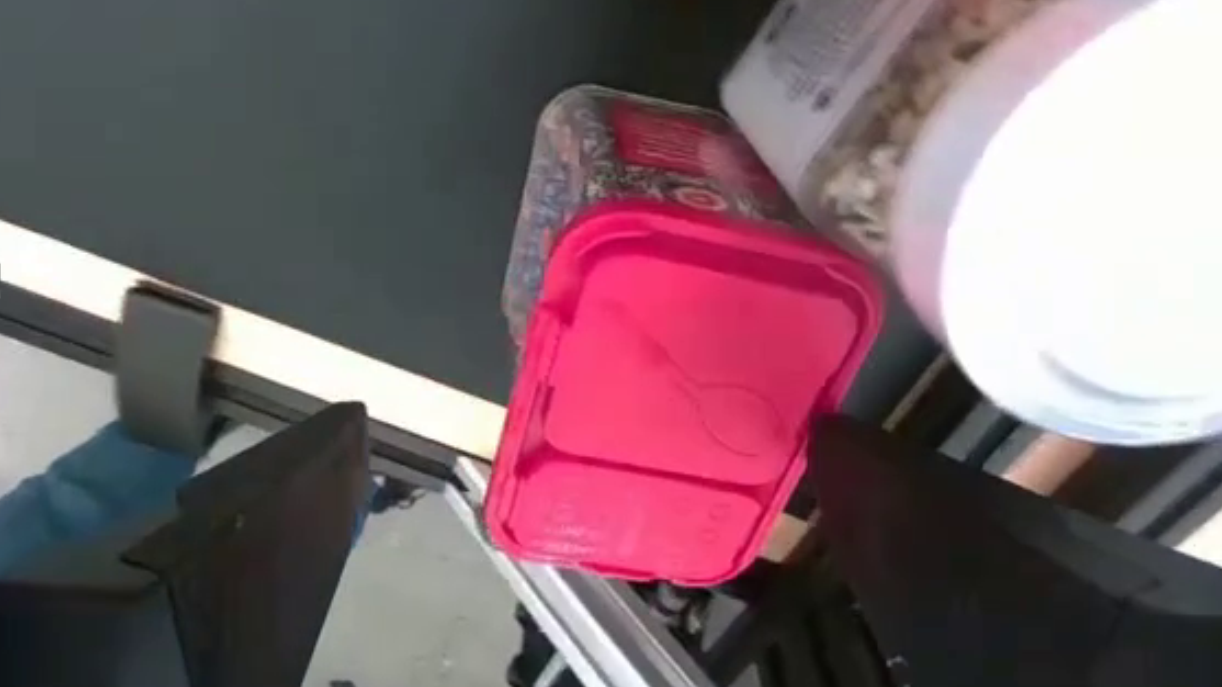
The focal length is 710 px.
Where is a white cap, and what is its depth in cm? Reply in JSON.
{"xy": [1060, 211], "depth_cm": 6.0}
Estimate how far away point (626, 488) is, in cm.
11.0
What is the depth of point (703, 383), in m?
0.101
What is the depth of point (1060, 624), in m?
0.063
